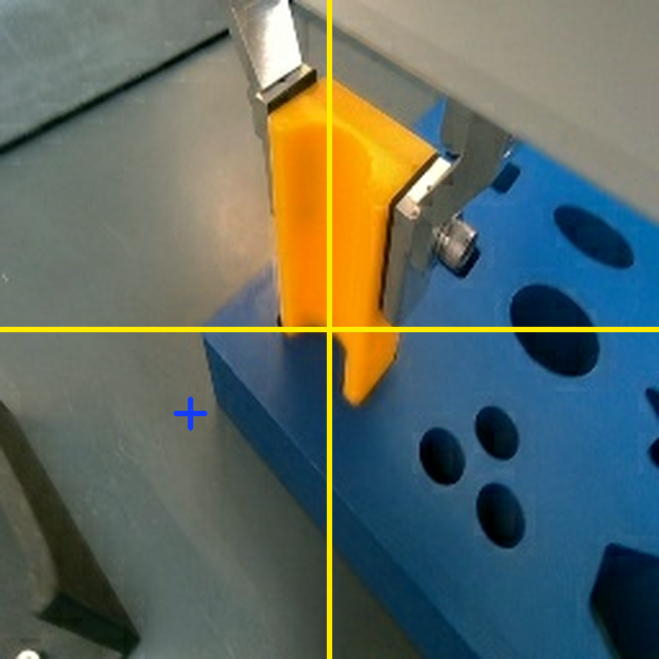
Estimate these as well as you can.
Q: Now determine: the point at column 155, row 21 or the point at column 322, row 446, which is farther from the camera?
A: point at column 155, row 21
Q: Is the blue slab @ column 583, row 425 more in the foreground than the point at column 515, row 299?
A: yes
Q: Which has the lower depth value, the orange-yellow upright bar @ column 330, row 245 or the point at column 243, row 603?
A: orange-yellow upright bar @ column 330, row 245
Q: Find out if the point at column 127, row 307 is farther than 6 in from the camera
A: yes
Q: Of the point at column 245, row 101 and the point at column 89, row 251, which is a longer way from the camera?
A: point at column 245, row 101
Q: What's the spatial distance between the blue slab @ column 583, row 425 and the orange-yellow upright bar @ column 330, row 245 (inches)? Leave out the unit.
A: 4.9
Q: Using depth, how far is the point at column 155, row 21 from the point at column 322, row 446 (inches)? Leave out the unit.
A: 14.1
